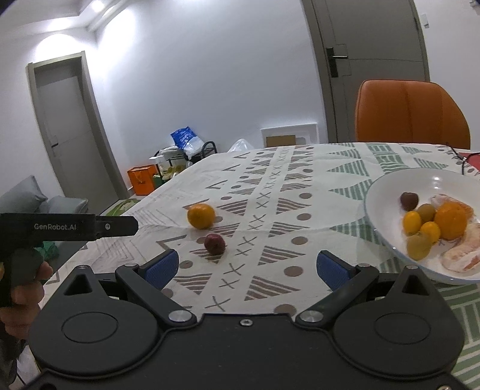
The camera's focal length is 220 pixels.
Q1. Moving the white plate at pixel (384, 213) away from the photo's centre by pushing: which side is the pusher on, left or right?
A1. Left

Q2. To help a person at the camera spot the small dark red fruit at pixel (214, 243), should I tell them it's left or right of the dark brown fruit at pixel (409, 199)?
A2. Left

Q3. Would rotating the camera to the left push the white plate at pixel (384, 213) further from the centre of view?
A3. Yes

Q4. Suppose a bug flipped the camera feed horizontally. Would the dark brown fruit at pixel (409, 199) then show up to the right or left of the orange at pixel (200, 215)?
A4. Left

